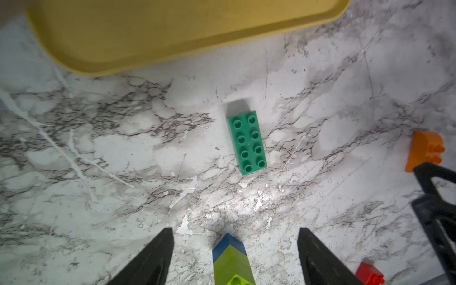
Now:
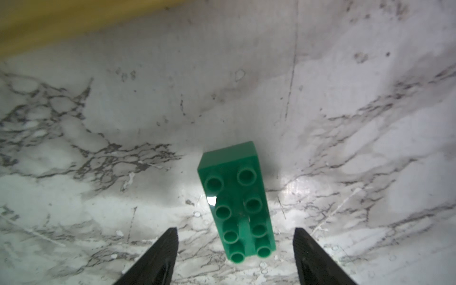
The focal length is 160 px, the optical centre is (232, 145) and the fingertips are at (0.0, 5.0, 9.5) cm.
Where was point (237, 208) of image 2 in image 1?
[246, 141]
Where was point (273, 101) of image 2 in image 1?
[259, 90]
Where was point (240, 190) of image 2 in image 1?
[249, 128]
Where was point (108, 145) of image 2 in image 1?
[175, 114]
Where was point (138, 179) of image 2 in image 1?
[189, 135]
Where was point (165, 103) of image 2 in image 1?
[208, 91]
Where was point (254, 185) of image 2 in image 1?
[255, 124]
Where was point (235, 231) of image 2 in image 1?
[247, 151]
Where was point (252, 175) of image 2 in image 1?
[254, 119]
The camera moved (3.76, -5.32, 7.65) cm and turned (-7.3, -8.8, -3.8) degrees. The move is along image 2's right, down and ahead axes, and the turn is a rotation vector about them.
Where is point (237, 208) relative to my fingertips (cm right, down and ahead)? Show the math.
In image 1: (246, 141)
Lens distortion: small
Corrected for the turn = (246, 141) rotated by (7.3, 8.8, 3.8) degrees = (273, 122)
Disparity in y = 122 - 208 = -86 px
Pixels from centre = 122 - 145 = -23 px
Depth = (focal length * move down - pixels from centre * move ahead) / disparity = (160 * (-5.32) - (-23) * 7.65) / (-86) = (-851.2 - (-175.95)) / (-86) = -675.25 / (-86) = 7.9 cm
Right of the camera: about 0.2 cm
Down from the camera: about 2.9 cm
Offset = (right, down, depth) - fingertips = (0.2, 2.9, 7.9) - (0.0, 5.0, 9.5) = (0.2, -2.1, -1.6) cm
Between the fingers? no
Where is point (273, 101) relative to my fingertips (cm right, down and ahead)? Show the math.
In image 1: (259, 90)
Lens distortion: small, but non-square pixels can throw off triangulation
Estimated depth: about 8.1 cm
Right of the camera = (x - centre x) * depth / focal length = (273 - 232) * 8.1 / 160 = 2.1 cm
Down from the camera = (y - centre y) * depth / focal length = (101 - 145) * 8.1 / 160 = -2.2 cm
Offset = (right, down, depth) - fingertips = (2.1, -2.2, 8.1) - (0.0, 5.0, 9.5) = (2.1, -7.2, -1.4) cm
Between the fingers? no
